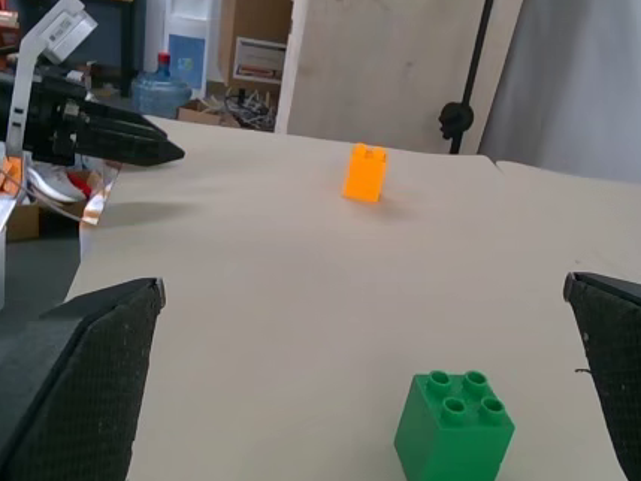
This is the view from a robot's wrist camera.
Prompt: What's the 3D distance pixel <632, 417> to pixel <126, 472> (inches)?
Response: Approximately 3 in.

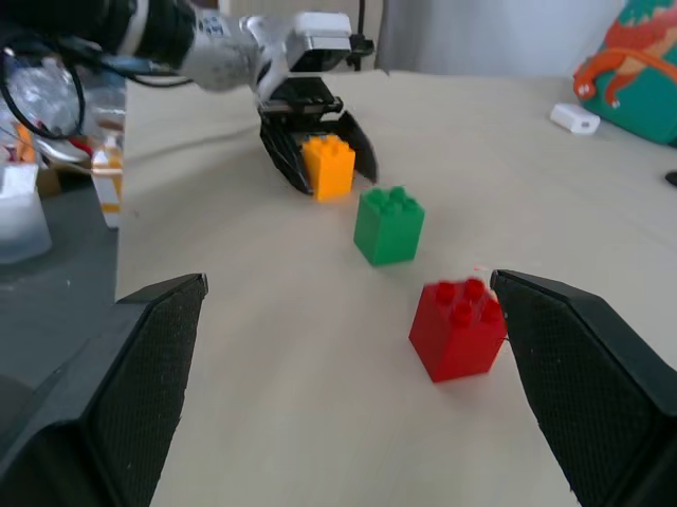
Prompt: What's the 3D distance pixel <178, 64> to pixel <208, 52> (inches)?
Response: Approximately 1 in.

